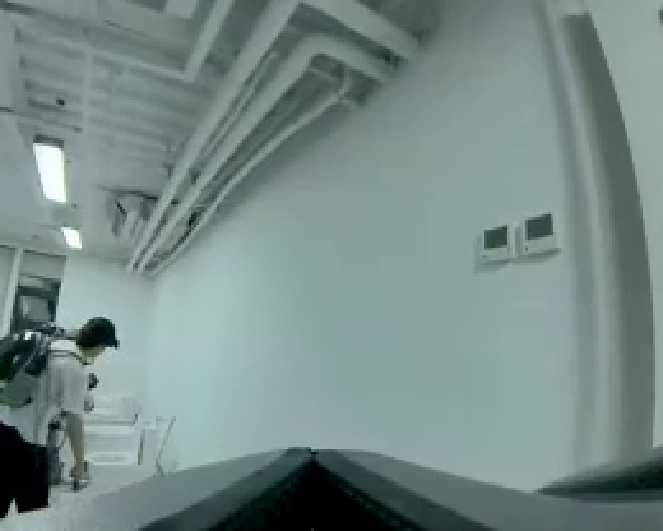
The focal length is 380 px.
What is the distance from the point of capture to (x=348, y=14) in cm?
102.8

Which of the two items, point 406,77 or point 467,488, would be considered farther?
point 406,77

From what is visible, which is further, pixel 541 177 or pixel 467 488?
pixel 541 177

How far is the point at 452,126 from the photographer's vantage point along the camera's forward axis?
3.343 feet

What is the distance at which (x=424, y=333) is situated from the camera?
987 mm

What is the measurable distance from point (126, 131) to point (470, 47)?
216.4cm

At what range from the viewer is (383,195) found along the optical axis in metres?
1.229

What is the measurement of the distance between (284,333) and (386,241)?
0.696 m

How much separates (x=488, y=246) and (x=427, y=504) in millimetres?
869

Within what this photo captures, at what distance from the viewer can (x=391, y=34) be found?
111.1 centimetres

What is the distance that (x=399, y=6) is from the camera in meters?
1.149

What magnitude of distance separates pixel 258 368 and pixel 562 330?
1.425m

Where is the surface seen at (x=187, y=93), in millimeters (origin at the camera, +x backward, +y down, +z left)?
(-1899, -944, 775)

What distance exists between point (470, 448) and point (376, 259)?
0.623 meters

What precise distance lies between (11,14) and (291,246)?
150.9cm

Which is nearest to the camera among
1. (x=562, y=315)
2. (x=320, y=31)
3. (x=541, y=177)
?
(x=562, y=315)

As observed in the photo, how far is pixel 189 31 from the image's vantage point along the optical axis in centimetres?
130.5

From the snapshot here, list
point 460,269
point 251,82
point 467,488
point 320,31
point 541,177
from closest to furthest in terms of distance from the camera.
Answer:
point 467,488
point 541,177
point 460,269
point 320,31
point 251,82

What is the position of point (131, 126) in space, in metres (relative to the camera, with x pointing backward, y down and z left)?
(-2.194, -0.901, 1.276)

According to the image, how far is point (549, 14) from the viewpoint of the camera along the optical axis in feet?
2.482

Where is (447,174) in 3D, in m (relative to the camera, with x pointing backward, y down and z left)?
(-1.010, -0.245, -0.315)

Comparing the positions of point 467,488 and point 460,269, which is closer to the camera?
point 467,488

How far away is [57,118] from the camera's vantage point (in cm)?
200.5
